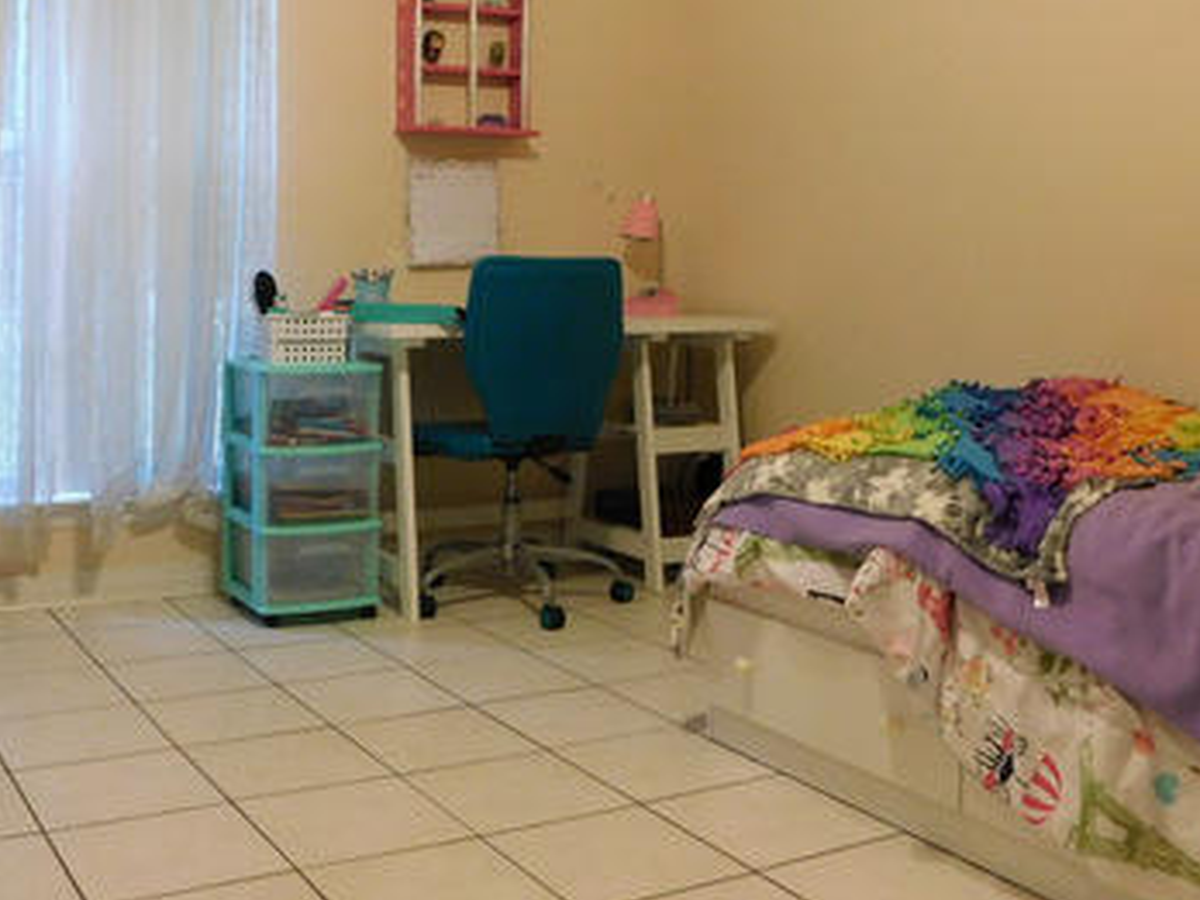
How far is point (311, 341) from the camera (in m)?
3.663
